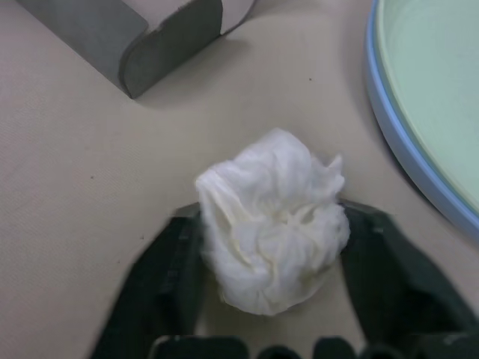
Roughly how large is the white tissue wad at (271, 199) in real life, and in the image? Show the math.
Physical span ≈ 5.2 cm
Edge pixels: (264, 135), (284, 310)
Span in pixels = √((284 - 264)² + (310 - 135)²) = 176 px
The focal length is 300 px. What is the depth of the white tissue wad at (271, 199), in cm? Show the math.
Depth = focal length · physical span / span in pixels = 300 · 5.2 / 176 = 8.9 cm
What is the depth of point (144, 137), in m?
0.109
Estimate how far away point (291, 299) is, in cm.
7.9
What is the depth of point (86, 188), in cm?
10.0
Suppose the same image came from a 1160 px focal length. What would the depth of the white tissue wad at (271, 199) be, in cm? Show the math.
Depth = focal length · physical span / span in pixels = 1160 · 5.2 / 176 = 34.3 cm
